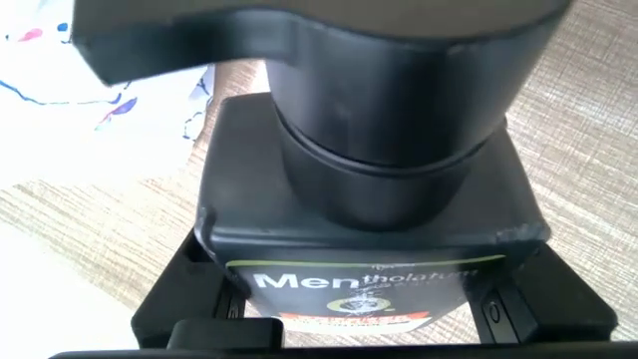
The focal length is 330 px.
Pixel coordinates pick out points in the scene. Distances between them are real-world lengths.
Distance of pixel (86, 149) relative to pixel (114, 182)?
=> Straight-line distance, pixel (114, 182) to pixel (86, 149): 0.058 meters.
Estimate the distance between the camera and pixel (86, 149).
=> Pixel (86, 149) is at a depth of 0.175 meters.
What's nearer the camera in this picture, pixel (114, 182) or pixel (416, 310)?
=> Of pixel (114, 182) and pixel (416, 310), the camera is closer to pixel (416, 310).
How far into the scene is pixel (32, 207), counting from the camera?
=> In camera coordinates, pixel (32, 207) has a depth of 0.238 meters.
